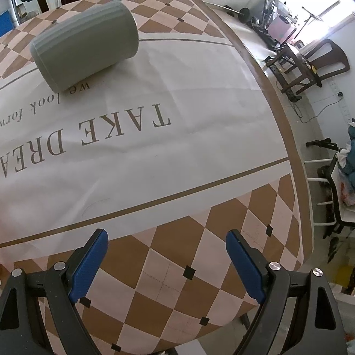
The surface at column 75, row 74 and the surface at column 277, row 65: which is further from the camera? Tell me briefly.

The surface at column 277, row 65 sits farther back.

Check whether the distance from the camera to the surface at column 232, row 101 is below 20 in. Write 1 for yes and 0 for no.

1

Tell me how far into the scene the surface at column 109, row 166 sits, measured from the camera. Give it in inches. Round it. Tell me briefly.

Roughly 6 in.

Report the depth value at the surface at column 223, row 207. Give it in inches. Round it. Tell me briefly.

7 in, roughly.

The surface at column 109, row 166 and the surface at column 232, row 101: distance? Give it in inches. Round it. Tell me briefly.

I get 7 in.

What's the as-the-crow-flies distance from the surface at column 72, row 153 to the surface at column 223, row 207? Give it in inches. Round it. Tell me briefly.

It's about 7 in.

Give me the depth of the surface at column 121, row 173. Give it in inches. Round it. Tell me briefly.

Approximately 6 in.

